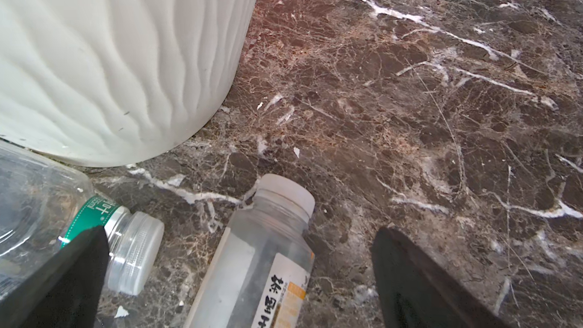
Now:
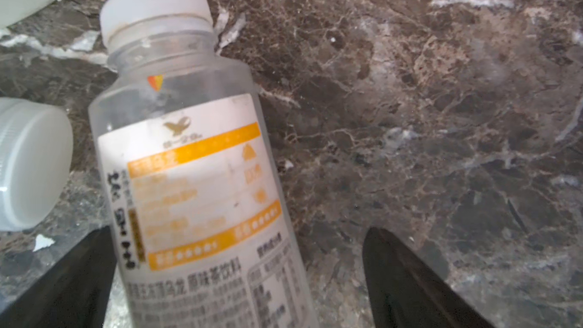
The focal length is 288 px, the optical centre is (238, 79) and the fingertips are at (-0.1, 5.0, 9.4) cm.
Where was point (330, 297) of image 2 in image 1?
out of view
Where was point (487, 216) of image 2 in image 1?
out of view
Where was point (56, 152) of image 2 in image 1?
[156, 251]
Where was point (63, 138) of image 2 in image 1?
[159, 243]
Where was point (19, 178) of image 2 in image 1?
[146, 263]
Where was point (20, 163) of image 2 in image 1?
[149, 254]
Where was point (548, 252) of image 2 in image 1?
out of view
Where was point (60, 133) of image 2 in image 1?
[161, 239]
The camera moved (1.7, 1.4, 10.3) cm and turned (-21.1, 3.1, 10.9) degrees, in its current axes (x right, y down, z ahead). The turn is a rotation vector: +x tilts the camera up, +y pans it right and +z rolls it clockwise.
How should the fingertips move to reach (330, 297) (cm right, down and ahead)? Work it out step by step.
Match in image 1: out of view, so can't triangulate
Depth by eye ≈ 12.8 cm
Right of the camera ≈ 4.1 cm
Down from the camera ≈ 9.1 cm
Offset = (right, down, depth) - fingertips = (4.1, 9.1, 12.8) - (-0.1, 5.0, 9.4) = (4.2, 4.1, 3.4) cm
Between the fingers? no
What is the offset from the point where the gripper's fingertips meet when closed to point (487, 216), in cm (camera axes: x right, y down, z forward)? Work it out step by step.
Match in image 1: out of view, so can't triangulate
Depth by eye ≈ 13.8 cm
Right of the camera ≈ 12.0 cm
Down from the camera ≈ 6.1 cm
Offset = (right, down, depth) - fingertips = (12.0, 6.1, 13.8) - (-0.1, 5.0, 9.4) = (12.1, 1.1, 4.4) cm
Between the fingers? no
